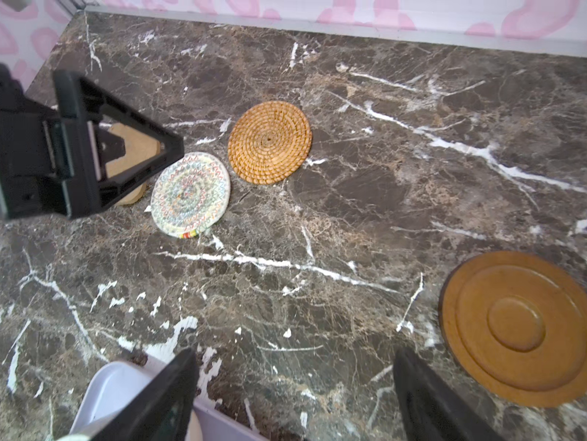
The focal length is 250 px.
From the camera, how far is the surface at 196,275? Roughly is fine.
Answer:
about 0.28 meters
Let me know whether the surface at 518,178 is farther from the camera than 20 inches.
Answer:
nope
